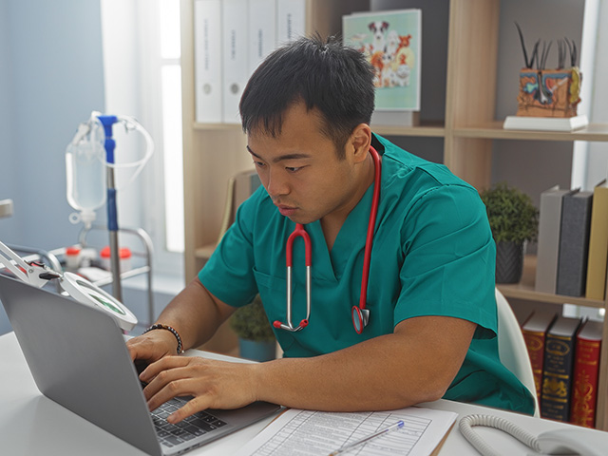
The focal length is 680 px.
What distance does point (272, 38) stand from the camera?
6.68 feet

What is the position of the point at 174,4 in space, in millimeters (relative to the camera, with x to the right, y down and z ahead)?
(-528, -912, 2789)

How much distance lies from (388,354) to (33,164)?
97.0 inches

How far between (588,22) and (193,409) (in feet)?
5.37

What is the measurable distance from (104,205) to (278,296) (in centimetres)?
178

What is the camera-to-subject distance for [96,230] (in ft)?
9.93

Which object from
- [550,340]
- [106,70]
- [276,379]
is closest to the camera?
[276,379]

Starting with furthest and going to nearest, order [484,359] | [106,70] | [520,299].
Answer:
[106,70] > [520,299] > [484,359]

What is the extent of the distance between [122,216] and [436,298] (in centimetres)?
217

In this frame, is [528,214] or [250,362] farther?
[528,214]

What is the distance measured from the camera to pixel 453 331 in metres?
1.03

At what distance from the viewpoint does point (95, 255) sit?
254 cm

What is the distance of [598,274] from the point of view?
175cm

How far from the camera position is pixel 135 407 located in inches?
32.6

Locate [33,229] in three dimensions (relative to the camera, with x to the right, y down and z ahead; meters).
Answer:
(-1.23, 0.01, 3.11)

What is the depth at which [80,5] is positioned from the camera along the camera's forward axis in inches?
109

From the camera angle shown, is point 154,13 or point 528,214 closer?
point 528,214

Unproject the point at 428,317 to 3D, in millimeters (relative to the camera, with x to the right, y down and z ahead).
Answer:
(189, 136, 1038)

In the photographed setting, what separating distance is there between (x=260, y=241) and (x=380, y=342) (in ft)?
1.40

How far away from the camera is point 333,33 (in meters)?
2.07

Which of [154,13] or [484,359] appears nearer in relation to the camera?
[484,359]

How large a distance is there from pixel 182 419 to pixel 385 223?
19.3 inches

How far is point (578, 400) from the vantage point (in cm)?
182
